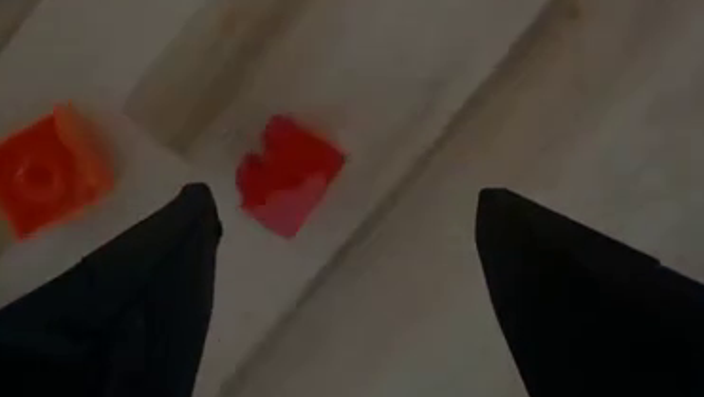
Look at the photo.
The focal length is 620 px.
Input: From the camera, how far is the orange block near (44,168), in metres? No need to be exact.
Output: 0.19 m.
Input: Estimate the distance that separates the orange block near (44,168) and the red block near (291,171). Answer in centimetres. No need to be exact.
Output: 8 cm.
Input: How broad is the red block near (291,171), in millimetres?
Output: 27 mm.
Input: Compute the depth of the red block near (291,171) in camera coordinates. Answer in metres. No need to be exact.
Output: 0.19 m.
